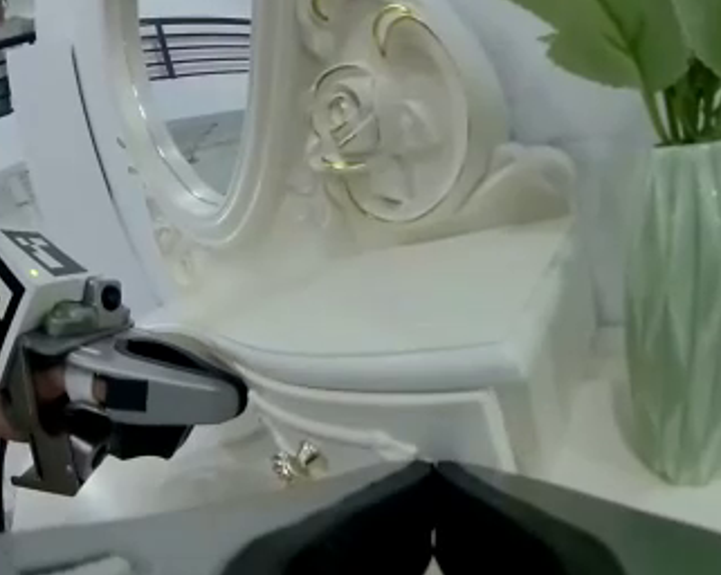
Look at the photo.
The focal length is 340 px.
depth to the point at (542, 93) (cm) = 17.1
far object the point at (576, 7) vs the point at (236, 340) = point at (236, 340)
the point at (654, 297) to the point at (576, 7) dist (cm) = 8.1
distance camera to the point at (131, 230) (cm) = 109.1
